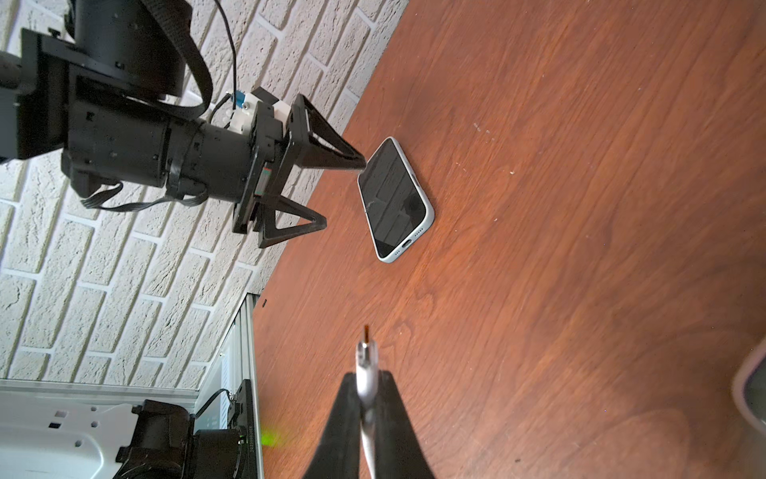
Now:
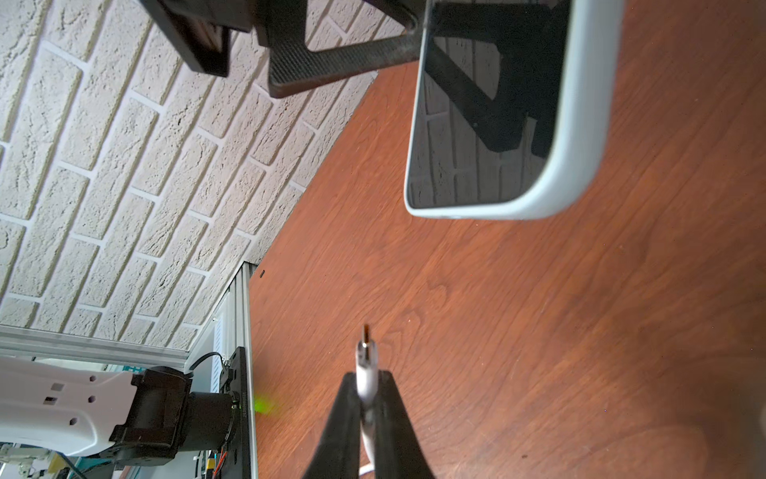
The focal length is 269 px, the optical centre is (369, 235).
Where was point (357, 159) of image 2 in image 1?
[345, 181]
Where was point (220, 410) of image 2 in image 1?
[227, 446]
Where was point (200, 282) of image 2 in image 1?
[206, 317]
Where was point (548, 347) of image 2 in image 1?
[530, 344]
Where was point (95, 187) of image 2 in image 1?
[99, 235]
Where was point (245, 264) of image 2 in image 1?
[249, 295]
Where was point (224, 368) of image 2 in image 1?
[231, 403]
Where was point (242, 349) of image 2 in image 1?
[247, 381]
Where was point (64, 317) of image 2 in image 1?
[74, 366]
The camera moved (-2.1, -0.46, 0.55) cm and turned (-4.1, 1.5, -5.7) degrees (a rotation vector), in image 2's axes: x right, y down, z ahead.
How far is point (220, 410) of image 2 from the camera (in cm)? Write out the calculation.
Match in image 1: (227, 446)
Lens distortion: small, but non-square pixels can throw off triangulation
Estimated depth ≈ 36.1 cm
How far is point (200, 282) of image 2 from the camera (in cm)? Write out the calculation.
Match in image 1: (206, 317)
Lens distortion: small
Without the rotation = (206, 317) rotated by (4.1, -1.5, 5.7) degrees = (193, 281)
Parallax in x = 193 − 200 = -7 px, too small to triangulate
Estimated depth ≈ 59.7 cm
